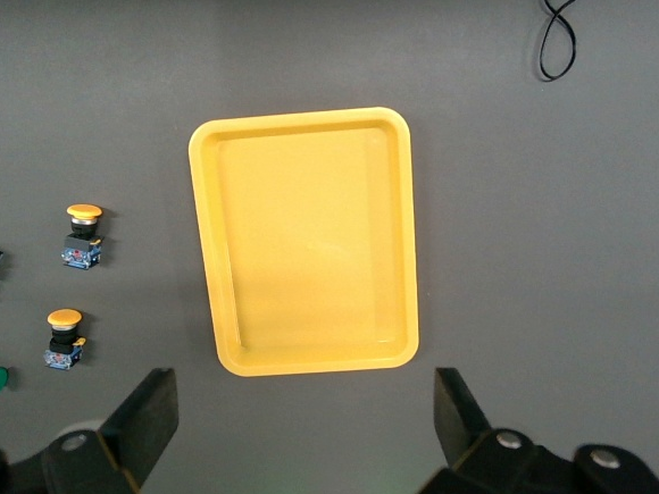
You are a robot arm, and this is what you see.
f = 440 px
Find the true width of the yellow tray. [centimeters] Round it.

~27 centimetres

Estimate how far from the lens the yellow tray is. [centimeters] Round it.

~57 centimetres

